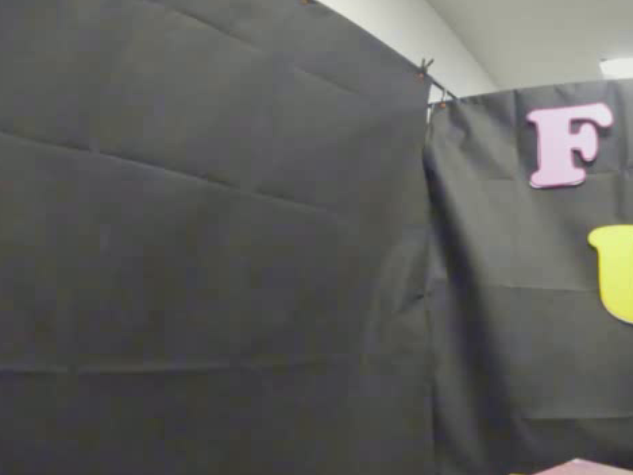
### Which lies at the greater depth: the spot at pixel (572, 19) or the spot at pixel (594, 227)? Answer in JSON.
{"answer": "spot at pixel (572, 19)"}

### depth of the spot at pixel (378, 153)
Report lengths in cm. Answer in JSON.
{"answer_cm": 128.8}

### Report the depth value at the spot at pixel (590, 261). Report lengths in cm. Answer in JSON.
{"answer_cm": 101.0}

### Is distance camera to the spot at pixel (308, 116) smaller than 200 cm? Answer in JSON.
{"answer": true}

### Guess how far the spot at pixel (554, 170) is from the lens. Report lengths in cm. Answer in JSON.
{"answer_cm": 120.0}

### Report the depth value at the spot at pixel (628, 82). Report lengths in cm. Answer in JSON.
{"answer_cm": 113.4}

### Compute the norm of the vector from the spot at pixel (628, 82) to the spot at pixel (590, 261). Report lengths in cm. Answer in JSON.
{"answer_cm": 79.0}

